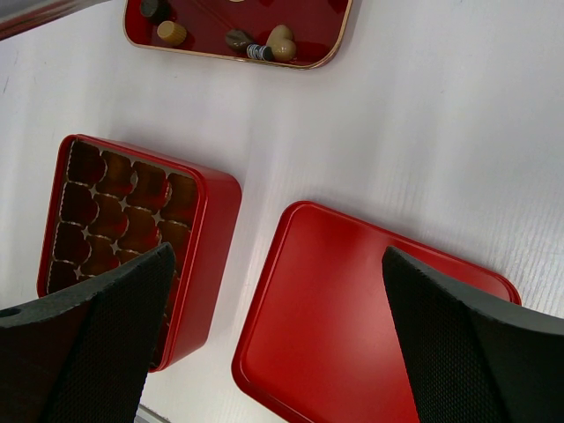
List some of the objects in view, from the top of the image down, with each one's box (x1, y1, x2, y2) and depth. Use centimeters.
- red tray: [124, 0, 352, 69], 28.7 cm
- cork stopper: [157, 20, 187, 46], 33.2 cm
- wooden acorn: [226, 29, 274, 61], 30.7 cm
- red box with dividers: [37, 135, 241, 371], 33.2 cm
- red tray: [232, 203, 520, 423], 29.4 cm

